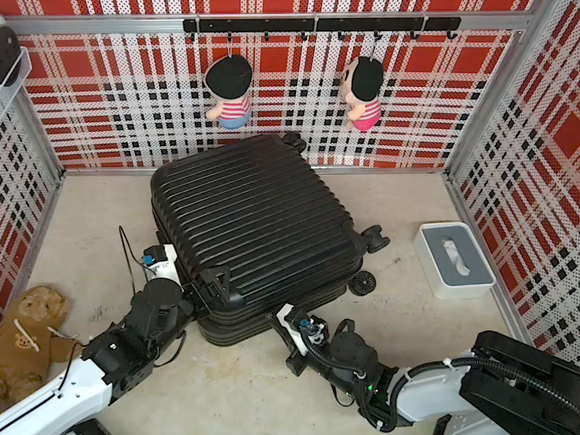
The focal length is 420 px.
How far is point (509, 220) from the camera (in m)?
1.03
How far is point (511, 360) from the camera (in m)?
0.48
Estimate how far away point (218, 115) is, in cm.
100.6
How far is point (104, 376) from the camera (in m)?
0.55
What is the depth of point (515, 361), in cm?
50.7
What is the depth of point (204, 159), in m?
0.96
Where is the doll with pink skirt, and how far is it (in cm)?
(364, 78), 97.6 cm
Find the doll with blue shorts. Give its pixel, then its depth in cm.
(227, 77), 93.9 cm
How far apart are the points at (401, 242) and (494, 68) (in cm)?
48.0
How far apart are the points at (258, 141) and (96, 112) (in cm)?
45.9
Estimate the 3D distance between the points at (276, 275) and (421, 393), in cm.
29.8
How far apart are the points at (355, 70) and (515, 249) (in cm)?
58.2
